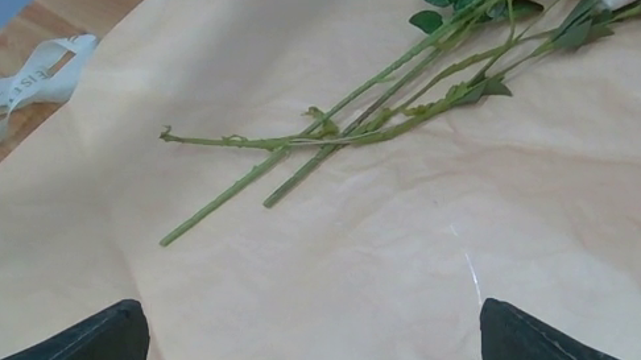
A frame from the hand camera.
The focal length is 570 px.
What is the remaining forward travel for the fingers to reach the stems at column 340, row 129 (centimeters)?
around 26.7 centimetres
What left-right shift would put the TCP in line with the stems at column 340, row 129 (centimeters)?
2.6 centimetres right
